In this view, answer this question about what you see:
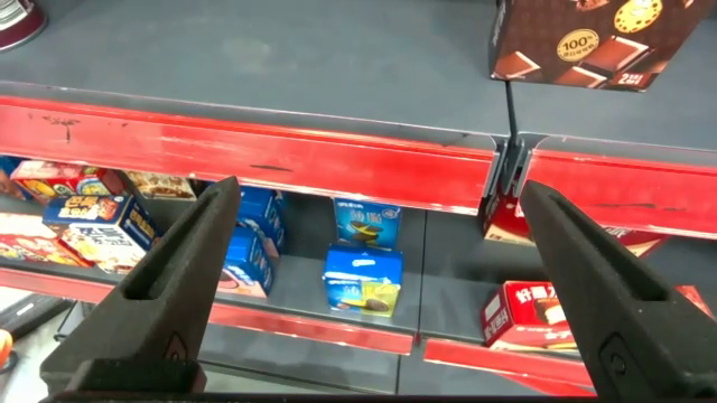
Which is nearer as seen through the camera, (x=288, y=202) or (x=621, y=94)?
(x=621, y=94)

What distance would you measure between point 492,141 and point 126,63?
9.67 inches

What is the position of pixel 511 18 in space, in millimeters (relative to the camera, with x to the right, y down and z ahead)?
(86, -101, 202)

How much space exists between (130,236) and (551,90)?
56.2 centimetres

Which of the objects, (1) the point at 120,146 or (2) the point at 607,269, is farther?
(1) the point at 120,146

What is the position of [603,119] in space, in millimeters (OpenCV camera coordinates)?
(143, -47, 210)

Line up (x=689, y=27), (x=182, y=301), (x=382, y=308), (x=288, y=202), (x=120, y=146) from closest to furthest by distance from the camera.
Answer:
(x=182, y=301)
(x=689, y=27)
(x=120, y=146)
(x=382, y=308)
(x=288, y=202)

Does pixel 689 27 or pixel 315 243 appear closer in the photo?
pixel 689 27

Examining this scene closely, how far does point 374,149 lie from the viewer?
0.21 m

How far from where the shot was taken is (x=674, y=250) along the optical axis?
60.8cm

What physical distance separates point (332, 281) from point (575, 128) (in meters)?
0.37

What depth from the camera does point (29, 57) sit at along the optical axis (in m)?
0.25

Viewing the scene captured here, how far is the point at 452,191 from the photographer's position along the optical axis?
227 millimetres

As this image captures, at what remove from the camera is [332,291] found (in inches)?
20.85

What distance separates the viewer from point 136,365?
0.202ft

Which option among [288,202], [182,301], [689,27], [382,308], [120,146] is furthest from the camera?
[288,202]

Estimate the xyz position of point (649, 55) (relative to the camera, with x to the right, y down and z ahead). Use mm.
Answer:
(166, -82, 205)

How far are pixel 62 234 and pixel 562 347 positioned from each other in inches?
29.25

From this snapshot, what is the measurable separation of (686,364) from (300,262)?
59.1 centimetres

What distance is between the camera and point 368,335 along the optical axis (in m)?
0.58

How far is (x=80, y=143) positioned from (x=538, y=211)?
11.00 inches

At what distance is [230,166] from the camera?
0.789ft

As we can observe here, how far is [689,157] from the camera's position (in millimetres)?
197
